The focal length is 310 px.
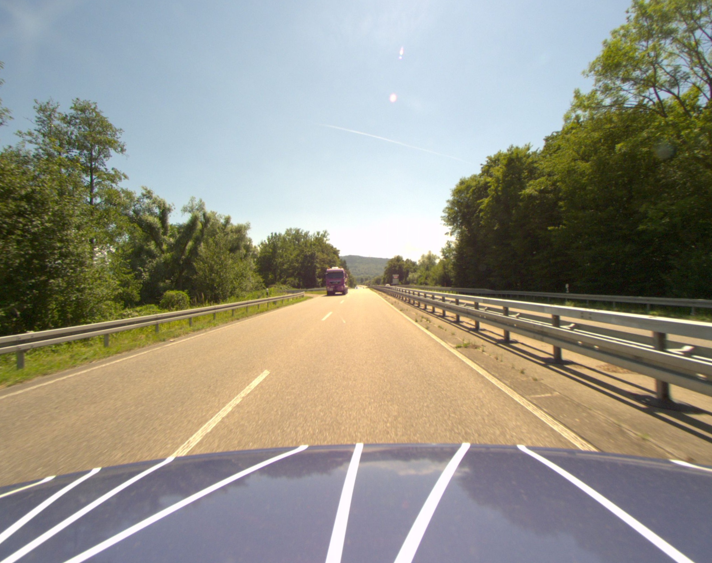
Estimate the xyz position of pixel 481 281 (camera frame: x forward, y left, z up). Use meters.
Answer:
(40.89, -16.38, -0.05)

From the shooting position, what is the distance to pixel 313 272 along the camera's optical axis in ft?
262

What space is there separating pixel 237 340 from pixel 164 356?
2.23m

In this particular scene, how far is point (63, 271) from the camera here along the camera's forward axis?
944cm

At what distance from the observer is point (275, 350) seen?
805 centimetres

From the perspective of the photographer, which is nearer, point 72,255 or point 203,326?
point 72,255

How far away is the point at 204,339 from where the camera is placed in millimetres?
10271

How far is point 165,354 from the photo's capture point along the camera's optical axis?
26.4 ft

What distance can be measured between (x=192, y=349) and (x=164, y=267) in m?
42.9

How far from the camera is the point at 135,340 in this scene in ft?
32.2

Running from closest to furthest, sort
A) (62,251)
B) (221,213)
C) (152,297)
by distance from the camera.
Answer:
(62,251) < (152,297) < (221,213)

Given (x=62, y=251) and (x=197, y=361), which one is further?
(x=62, y=251)

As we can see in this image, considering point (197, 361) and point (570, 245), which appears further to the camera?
point (570, 245)

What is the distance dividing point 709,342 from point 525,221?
21.2 meters

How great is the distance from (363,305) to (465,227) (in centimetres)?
2683

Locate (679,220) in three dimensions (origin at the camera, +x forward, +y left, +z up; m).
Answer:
(15.48, -16.07, 2.99)

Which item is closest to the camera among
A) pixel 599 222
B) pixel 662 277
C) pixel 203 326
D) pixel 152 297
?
pixel 203 326

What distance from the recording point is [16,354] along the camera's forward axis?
600 centimetres

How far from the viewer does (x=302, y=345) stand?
8554 millimetres

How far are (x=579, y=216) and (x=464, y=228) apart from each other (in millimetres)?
27753

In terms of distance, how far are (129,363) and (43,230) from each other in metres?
5.32

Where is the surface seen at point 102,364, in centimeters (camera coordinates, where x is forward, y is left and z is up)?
(717, 575, -188)

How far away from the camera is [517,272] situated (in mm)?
32303
